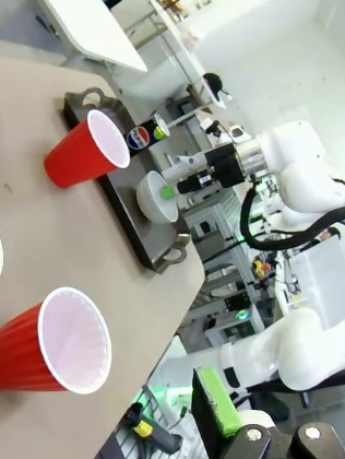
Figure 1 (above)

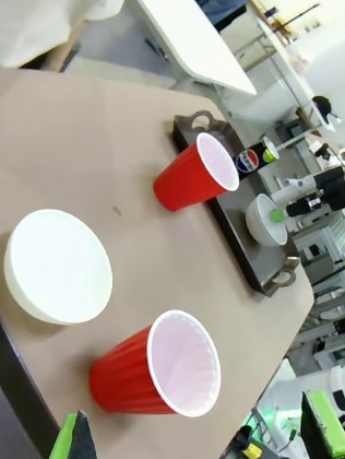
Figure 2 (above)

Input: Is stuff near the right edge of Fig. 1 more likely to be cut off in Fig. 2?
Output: Yes.
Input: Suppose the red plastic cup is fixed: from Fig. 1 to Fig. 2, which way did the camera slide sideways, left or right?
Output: Left.
